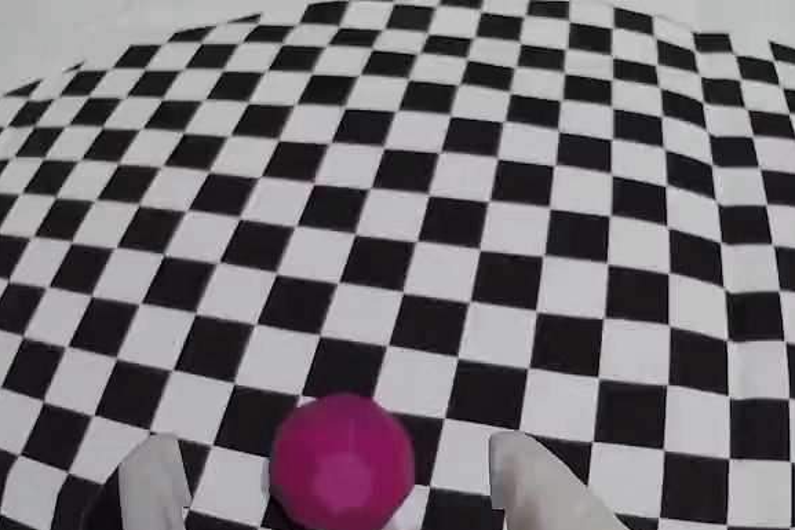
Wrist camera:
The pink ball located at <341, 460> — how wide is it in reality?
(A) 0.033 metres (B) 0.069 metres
A
